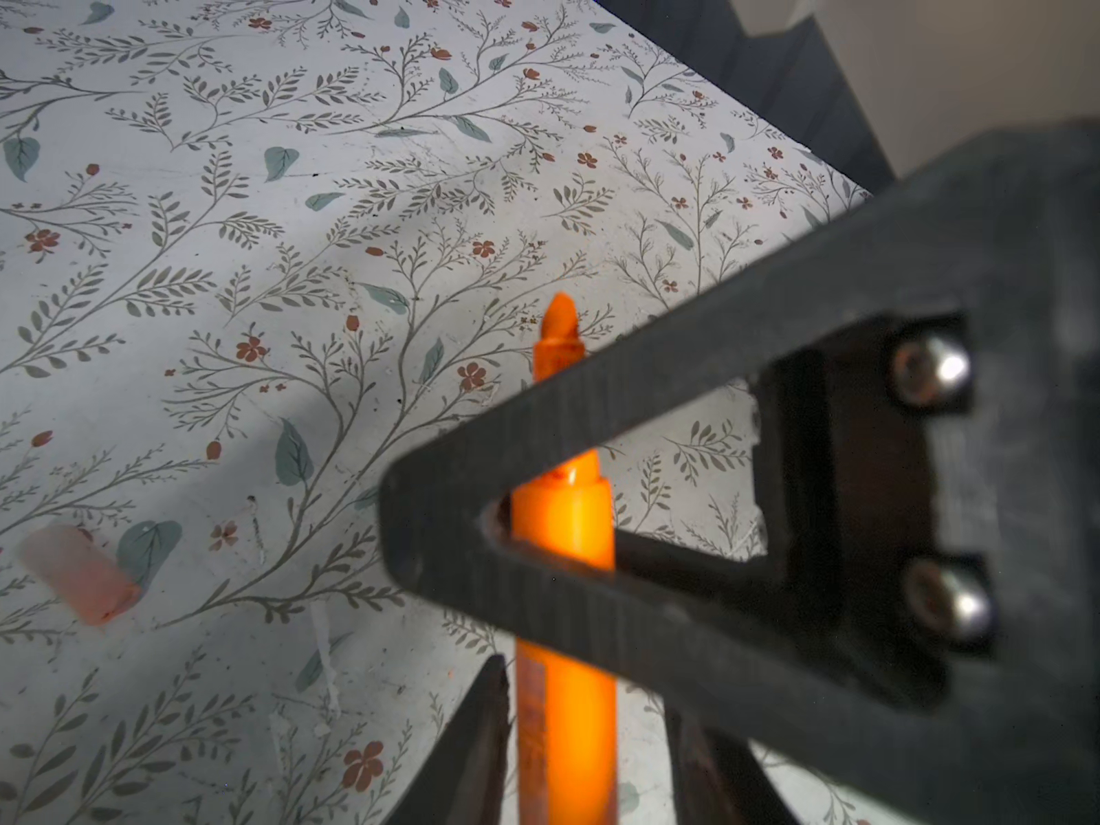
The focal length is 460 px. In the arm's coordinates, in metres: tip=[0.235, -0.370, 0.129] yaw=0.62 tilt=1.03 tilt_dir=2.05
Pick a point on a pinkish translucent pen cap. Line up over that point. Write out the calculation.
Pinkish translucent pen cap: pixel (61, 557)
Going straight down, the gripper lands at: (583, 680)
Gap right in the picture ~ -0.173 m
Gap up in the picture ~ 0.044 m
Picture right, in the arm's axes = (cos(yaw), sin(yaw)) = (cos(0.62), sin(0.62)) = (0.814, 0.581)
Picture up, in the arm's axes = (-sin(yaw), cos(yaw)) = (-0.581, 0.814)
Move = gap right * picture right + gap up * picture up = -0.173 * (0.814, 0.581) + 0.044 * (-0.581, 0.814) = (-0.166, -0.065) m
Target = tip + move = (0.235, -0.370) + (-0.166, -0.065) = (0.069, -0.435) m
Length of the move = sqrt((-0.166)**2 + (-0.065)**2) = 0.178 m
Lined up already (within 0.02 m)? 0.178 >= 0.02, so no
